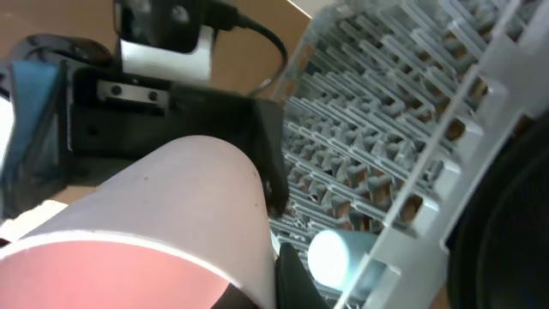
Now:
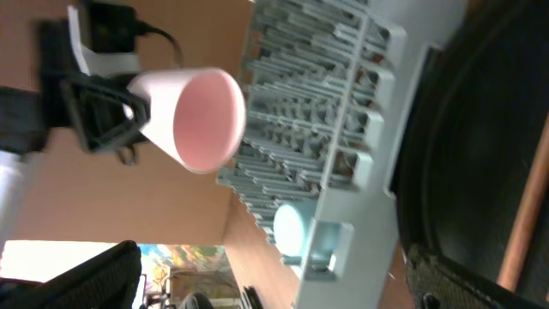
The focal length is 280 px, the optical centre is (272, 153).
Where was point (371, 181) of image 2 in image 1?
[432, 231]
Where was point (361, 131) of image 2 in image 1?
[434, 178]
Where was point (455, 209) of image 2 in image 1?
[520, 284]
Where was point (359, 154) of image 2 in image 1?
[426, 200]
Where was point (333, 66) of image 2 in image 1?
[389, 100]
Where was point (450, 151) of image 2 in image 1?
[524, 222]
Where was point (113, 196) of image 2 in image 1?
hidden
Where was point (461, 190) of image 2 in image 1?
[532, 267]
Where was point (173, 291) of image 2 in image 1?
hidden
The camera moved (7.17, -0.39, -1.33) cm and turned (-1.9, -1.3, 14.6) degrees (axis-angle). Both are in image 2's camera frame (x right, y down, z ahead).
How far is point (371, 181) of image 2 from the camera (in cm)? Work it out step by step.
Same point in image 1: (432, 231)
Lens distortion: small
Without the rotation = (432, 231) rotated by (1.9, 1.3, -14.6) degrees = (453, 178)
Parallax in x = 453 - 371 = 82 px
Pixels from centre = 453 - 272 = 181 px
Depth = (focal length * move right - pixels from centre * move ahead) / parallax = (280 * 7.17 - 181 * (-1.33)) / 82 = (2007.6 - (-240.73)) / 82 = 2248.33 / 82 = 27.4 cm
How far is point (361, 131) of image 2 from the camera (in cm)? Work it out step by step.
Same point in image 1: (434, 178)
Lens distortion: small
Without the rotation = (434, 178) rotated by (1.9, 1.3, -14.6) degrees = (442, 126)
Parallax in x = 442 - 361 = 81 px
Pixels from centre = 442 - 272 = 170 px
Depth = (focal length * move right - pixels from centre * move ahead) / parallax = (280 * 7.17 - 170 * (-1.33)) / 81 = (2007.6 - (-226.1)) / 81 = 2233.7 / 81 = 27.6 cm
